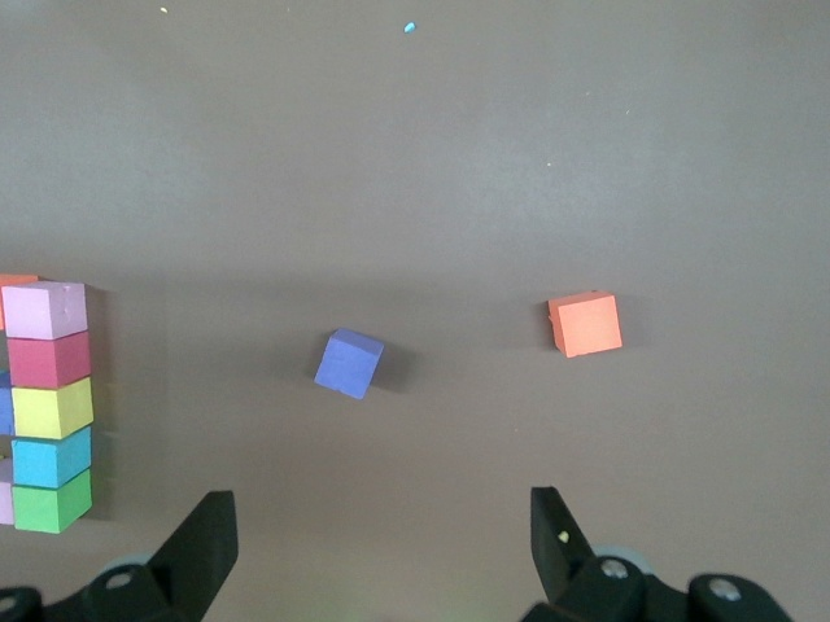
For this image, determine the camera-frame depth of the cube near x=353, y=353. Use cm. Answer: ~57.8cm.
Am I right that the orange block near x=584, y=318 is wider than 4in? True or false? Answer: False.
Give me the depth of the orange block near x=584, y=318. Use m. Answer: ~0.550m.
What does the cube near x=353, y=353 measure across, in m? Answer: ~0.060m.
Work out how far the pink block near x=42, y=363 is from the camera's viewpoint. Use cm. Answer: ~60.7cm.
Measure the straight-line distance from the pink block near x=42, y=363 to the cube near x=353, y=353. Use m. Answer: ~0.387m.
